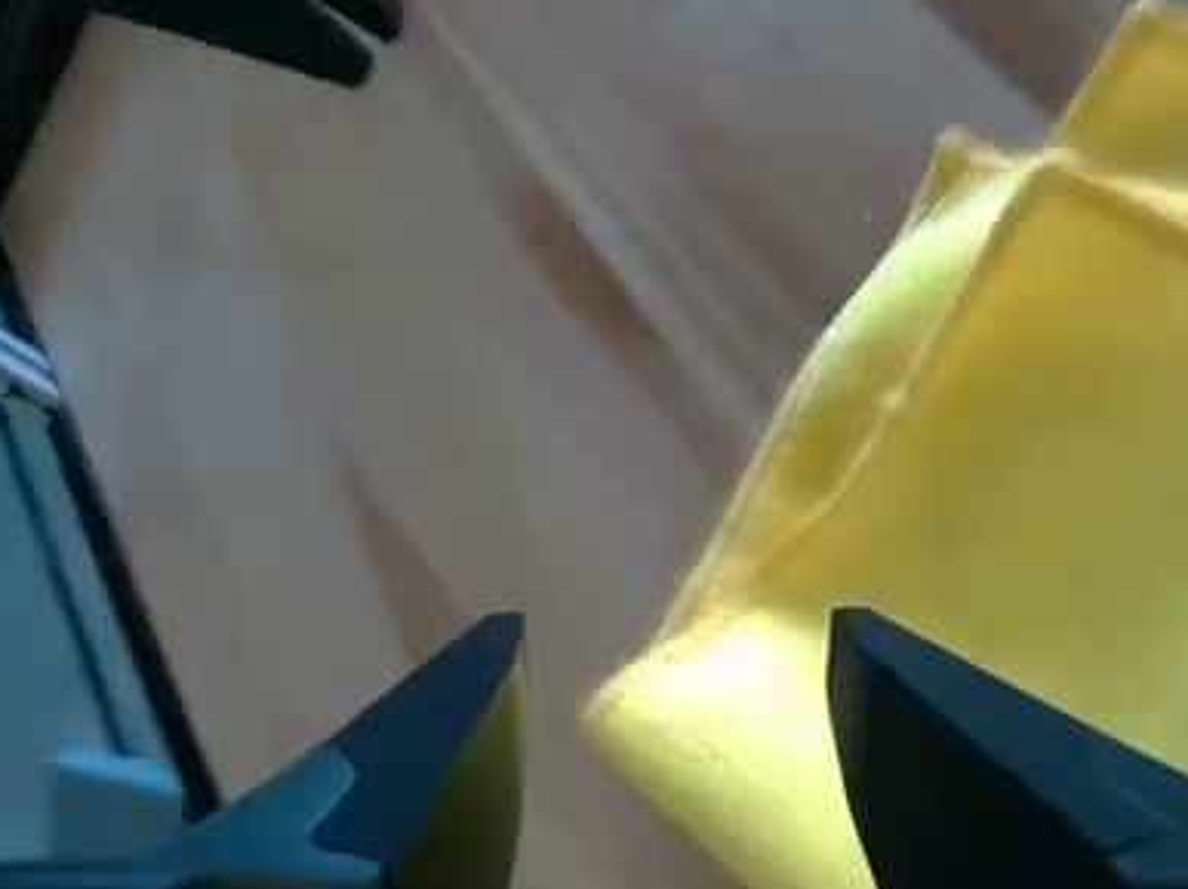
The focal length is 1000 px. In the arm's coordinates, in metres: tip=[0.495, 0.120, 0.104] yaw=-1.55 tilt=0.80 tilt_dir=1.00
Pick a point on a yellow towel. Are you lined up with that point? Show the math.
Yellow towel: at (1161, 450)
Spot straight below the gripper: (967, 608)
Error right in the picture: about 0.029 m
Error up in the picture: about 0.026 m
Picture right, in the arm's axes = (cos(yaw), sin(yaw)) = (cos(-1.55), sin(-1.55)) = (0.021, -1.000)
Picture up, in the arm's axes = (-sin(yaw), cos(yaw)) = (1.000, 0.021)
Move = error right * picture right + error up * picture up = 0.029 * (0.021, -1.000) + 0.026 * (1.000, 0.021) = (0.027, -0.028) m
Target = tip + move = (0.495, 0.120) + (0.027, -0.028) = (0.522, 0.092) m
Length of the move = sqrt(0.027^2 + (-0.028)^2) = 0.039 m
Lined up (within 0.02 m)? 0.039 >= 0.02, so no
